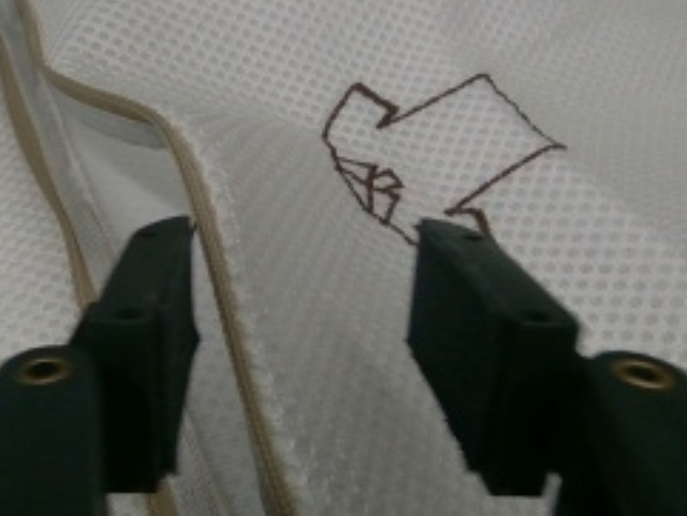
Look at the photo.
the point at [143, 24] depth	6.7 in
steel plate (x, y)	steel plate not found
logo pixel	[423, 146]
